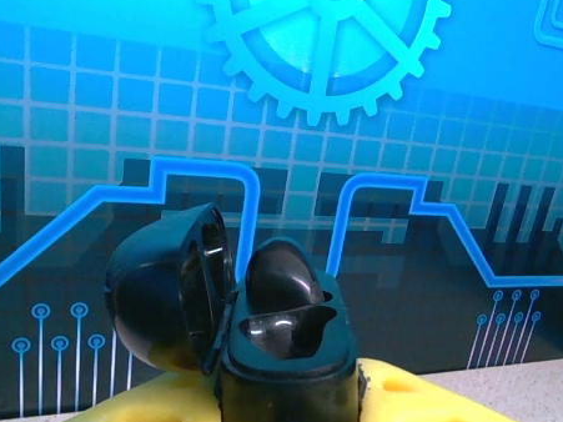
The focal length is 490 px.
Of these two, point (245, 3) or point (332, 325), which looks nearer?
point (332, 325)

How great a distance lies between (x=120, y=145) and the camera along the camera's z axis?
477mm

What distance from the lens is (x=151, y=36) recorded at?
1.495 feet

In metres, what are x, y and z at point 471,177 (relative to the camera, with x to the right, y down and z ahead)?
(0.249, -0.043, 0.633)

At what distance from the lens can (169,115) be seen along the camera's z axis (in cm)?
48.4

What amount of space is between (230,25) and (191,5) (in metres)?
0.041

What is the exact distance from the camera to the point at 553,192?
69.0 cm

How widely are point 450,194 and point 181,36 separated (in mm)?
384

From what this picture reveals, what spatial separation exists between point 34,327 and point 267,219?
27.1 centimetres

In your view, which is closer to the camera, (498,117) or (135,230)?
(135,230)

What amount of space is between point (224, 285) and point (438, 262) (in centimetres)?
60.9

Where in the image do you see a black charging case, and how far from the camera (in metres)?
(286, 412), 0.066 metres

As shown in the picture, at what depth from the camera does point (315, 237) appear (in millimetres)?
584

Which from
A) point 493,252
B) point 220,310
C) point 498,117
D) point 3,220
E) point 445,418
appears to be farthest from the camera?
point 493,252

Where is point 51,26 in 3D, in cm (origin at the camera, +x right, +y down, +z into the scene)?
(-20.2, -16.2, 42.6)

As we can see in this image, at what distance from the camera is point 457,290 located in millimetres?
688

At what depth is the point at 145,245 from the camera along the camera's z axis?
0.074m

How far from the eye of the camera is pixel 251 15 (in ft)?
1.573
